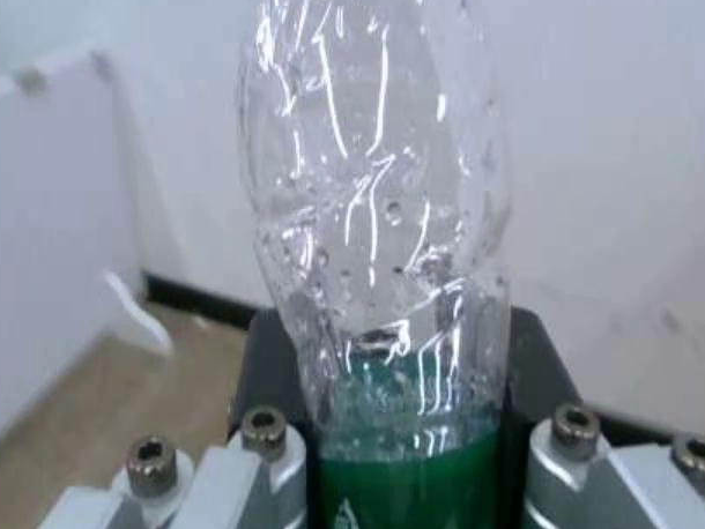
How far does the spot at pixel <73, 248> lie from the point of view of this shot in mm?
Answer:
1023 mm.
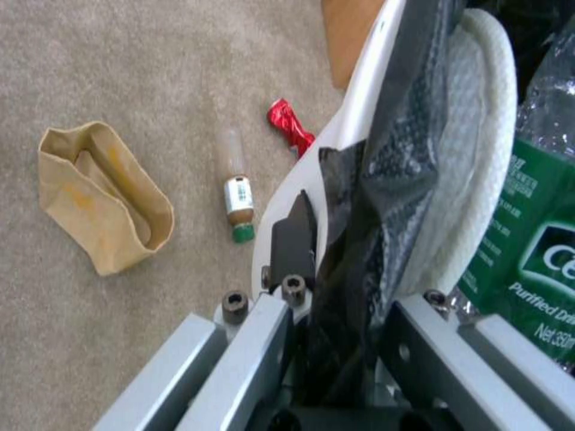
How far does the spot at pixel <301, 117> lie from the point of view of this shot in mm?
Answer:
800 mm.
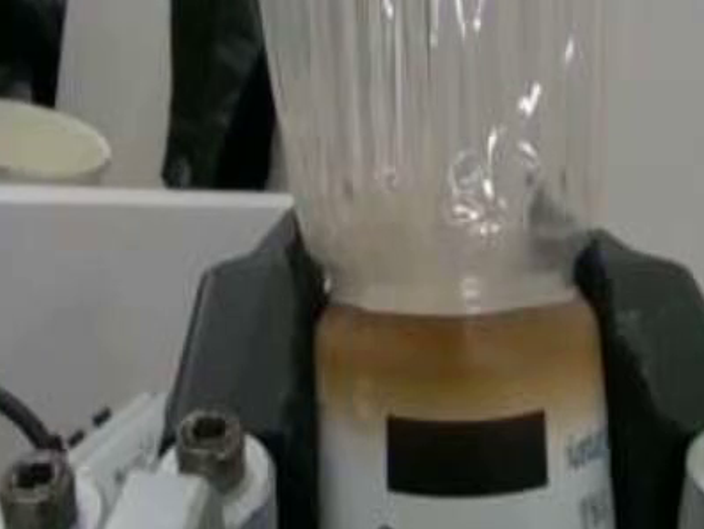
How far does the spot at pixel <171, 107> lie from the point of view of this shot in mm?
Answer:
1446 mm.
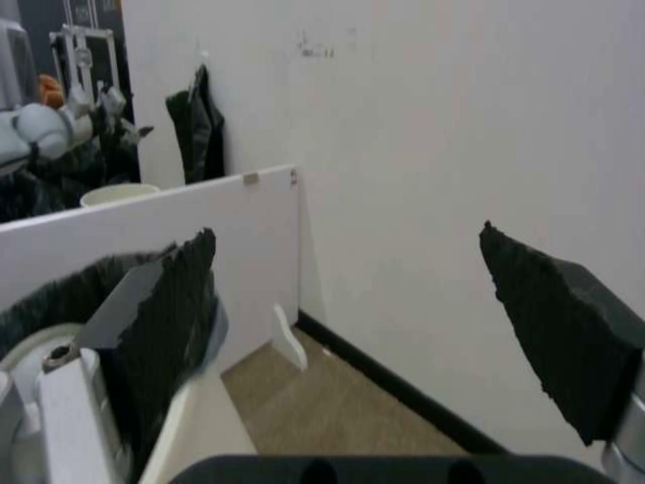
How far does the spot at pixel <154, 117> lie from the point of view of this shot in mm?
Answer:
1581 mm.
